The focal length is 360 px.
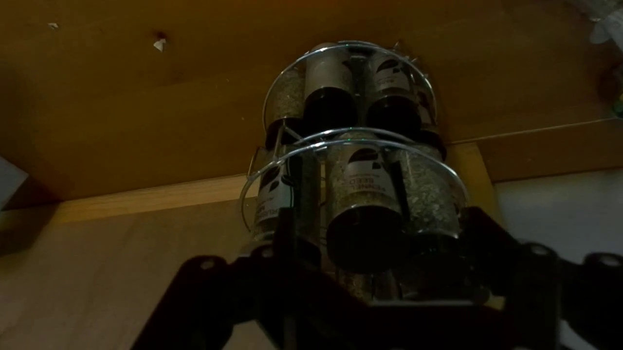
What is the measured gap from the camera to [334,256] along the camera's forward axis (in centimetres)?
18.6

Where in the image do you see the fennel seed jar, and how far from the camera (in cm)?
(364,182), 19.3 cm

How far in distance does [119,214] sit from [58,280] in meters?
0.11

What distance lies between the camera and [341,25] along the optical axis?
339 mm

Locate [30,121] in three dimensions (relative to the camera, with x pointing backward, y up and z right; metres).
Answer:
(-0.449, 0.070, -0.355)

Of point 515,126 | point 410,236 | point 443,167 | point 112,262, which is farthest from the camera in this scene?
point 112,262

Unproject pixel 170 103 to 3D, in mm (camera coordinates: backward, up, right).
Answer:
(-419, 86, -168)

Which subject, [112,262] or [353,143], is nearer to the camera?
[353,143]

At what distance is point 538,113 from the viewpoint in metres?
0.39

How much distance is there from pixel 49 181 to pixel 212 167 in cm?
25.6

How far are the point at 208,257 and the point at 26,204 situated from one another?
2.078 feet

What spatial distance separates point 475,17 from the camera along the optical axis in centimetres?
32.4

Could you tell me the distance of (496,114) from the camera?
1.303ft

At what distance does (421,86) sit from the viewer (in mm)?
319

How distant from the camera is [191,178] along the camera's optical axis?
0.51m

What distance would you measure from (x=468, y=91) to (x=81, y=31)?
0.40m

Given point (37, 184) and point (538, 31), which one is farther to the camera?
point (37, 184)

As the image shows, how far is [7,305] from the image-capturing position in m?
0.46
